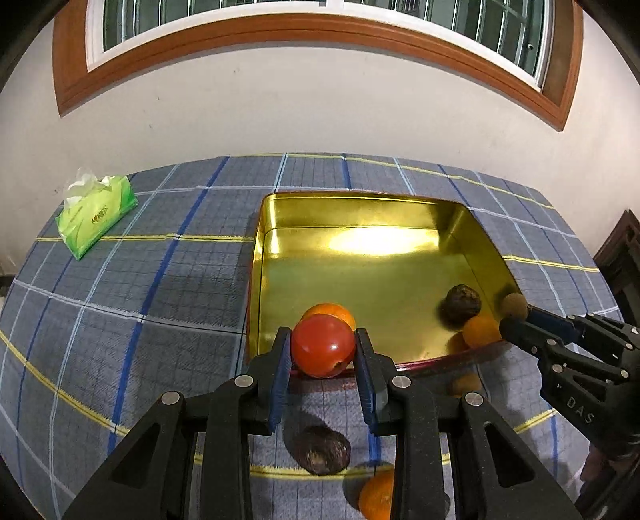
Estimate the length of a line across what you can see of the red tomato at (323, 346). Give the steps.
Physical size: about 2.9 cm
Endpoints: (323, 314), (323, 378)
Apparent size = 378 - 314 = 64 px
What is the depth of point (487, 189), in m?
0.415
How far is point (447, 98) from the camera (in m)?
0.426
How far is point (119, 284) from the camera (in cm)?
21.0
